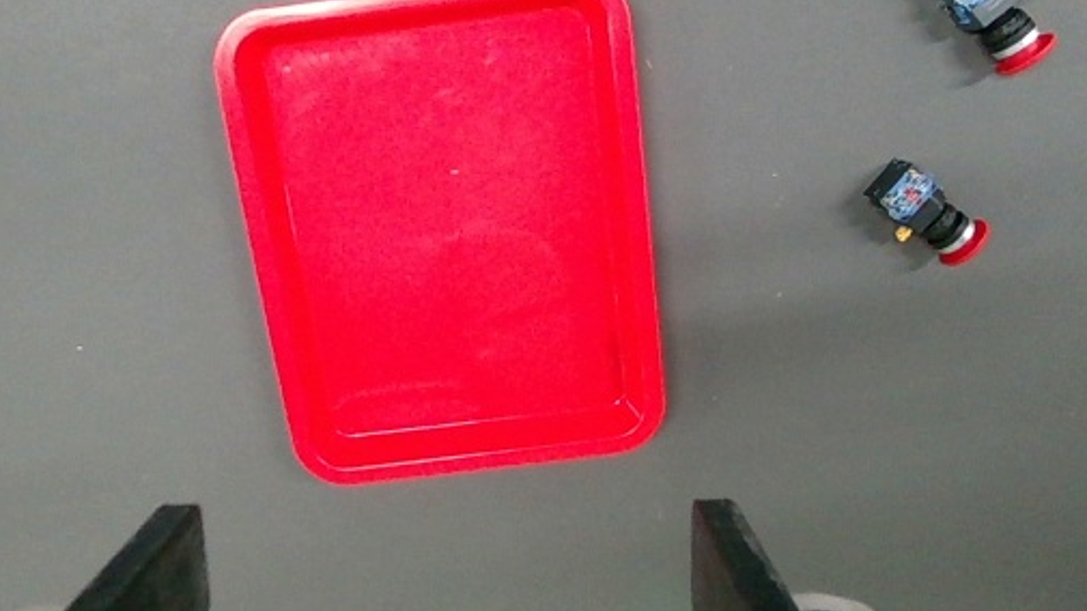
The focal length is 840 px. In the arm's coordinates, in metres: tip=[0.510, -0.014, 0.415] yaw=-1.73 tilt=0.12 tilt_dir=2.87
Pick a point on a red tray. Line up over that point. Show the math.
Red tray: pixel (444, 220)
Going straight down, the gripper lands at: (497, 206)
Error right in the image ≈ -0.036 m
Error up in the image ≈ -0.009 m
Image right, in the arm's axes = (cos(yaw), sin(yaw)) = (cos(-1.73), sin(-1.73)) = (-0.159, -0.987)
Image up, in the arm's axes = (-sin(yaw), cos(yaw)) = (0.987, -0.159)
Move = error right * image right + error up * image up = -0.036 * (-0.159, -0.987) + (-0.009) * (0.987, -0.159) = (-0.003, 0.037) m
Target = tip + move = (0.510, -0.014) + (-0.003, 0.037) = (0.507, 0.023) m
Distance to move = sqrt((-0.003)^2 + 0.037^2) = 0.037 m
Lined up already (within 0.02 m)? 0.037 >= 0.02, so no
